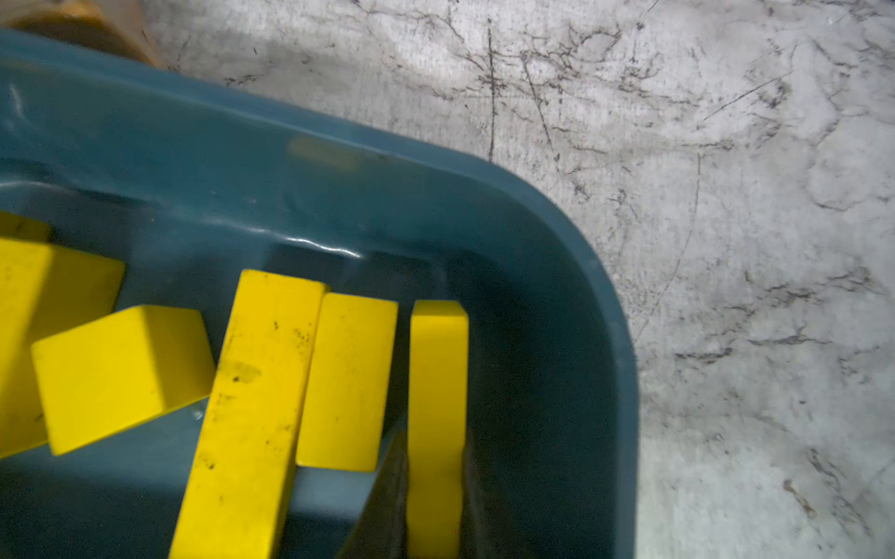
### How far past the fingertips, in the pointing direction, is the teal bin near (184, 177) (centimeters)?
Roughly 3.9 cm.

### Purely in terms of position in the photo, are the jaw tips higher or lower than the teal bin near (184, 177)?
The jaw tips are lower in the photo.

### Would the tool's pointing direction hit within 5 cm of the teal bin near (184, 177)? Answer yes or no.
No.

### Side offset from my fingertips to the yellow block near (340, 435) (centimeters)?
From here, 3.0 cm left.

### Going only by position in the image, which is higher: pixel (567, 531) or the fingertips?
The fingertips are higher in the image.

